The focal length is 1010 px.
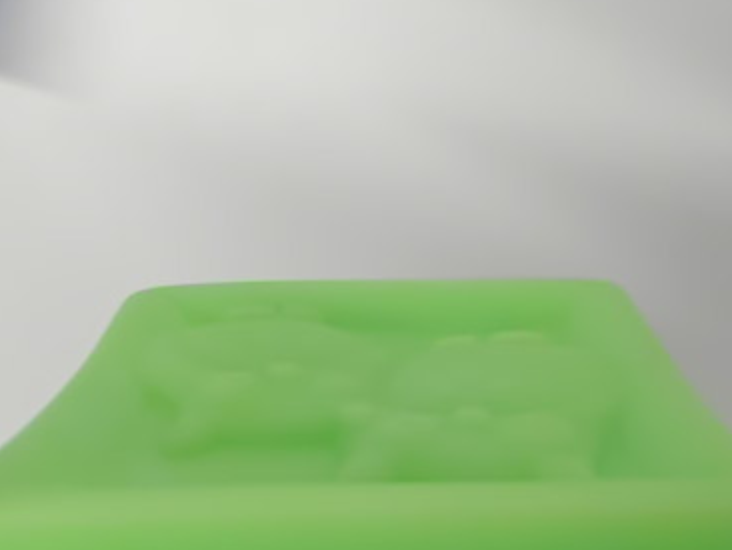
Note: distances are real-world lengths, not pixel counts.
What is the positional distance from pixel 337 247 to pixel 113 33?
7.4 cm

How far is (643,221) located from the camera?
25.2cm

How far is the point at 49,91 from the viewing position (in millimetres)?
250

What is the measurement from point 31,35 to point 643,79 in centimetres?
14.6

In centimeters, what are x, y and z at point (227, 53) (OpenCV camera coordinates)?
(-3.3, -5.3, 24.6)

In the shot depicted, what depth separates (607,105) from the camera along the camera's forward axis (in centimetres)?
24.5

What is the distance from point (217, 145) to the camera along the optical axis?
25.1 centimetres

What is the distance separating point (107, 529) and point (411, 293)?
4.7cm

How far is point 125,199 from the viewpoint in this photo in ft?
0.838

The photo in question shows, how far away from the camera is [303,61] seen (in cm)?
24.6

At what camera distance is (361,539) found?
71mm

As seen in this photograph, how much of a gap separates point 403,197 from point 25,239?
0.096 meters

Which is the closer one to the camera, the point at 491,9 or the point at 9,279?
the point at 491,9

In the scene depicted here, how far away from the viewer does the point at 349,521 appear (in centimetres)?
7.1

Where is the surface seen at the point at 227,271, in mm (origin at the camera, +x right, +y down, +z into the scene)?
(-35, -1, 259)

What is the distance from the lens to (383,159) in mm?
251

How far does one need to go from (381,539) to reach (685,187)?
0.652 feet

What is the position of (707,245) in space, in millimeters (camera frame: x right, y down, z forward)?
(86, -8, 253)

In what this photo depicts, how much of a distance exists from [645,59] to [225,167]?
10.5 centimetres

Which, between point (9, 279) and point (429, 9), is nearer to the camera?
point (429, 9)
